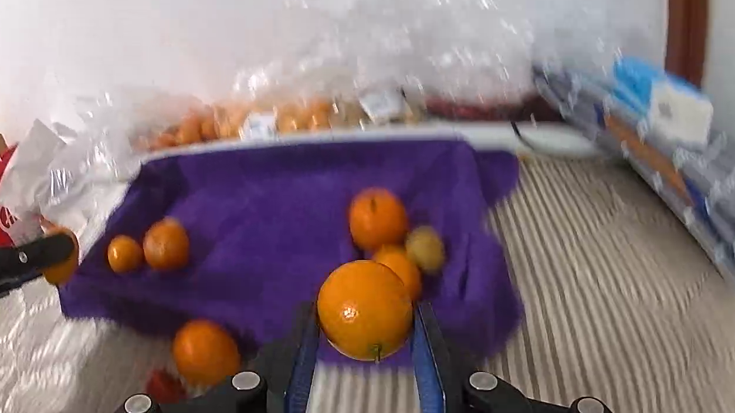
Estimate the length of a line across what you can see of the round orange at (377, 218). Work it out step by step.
True span ~ 4.1 cm
Edge pixels: (350, 227), (405, 209)
Span in pixels = sqrt((405 - 350)**2 + (227 - 209)**2) = 58 px
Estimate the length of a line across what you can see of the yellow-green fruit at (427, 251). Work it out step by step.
True span ~ 3.1 cm
Edge pixels: (413, 230), (439, 269)
Span in pixels = sqrt((439 - 413)**2 + (269 - 230)**2) = 47 px
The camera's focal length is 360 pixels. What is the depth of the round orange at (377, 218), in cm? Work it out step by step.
Depth = focal length * true span / span in pixels = 360 * 4.1 / 58 = 25.4 cm
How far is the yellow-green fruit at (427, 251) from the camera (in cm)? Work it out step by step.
Depth = focal length * true span / span in pixels = 360 * 3.1 / 47 = 23.7 cm
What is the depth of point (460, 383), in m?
0.079
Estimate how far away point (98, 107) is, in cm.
32.9
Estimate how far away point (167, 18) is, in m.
0.440
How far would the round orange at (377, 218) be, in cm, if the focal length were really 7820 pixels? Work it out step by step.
Depth = focal length * true span / span in pixels = 7820 * 4.1 / 58 = 552.8 cm
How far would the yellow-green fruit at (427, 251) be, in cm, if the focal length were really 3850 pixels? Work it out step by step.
Depth = focal length * true span / span in pixels = 3850 * 3.1 / 47 = 253.9 cm
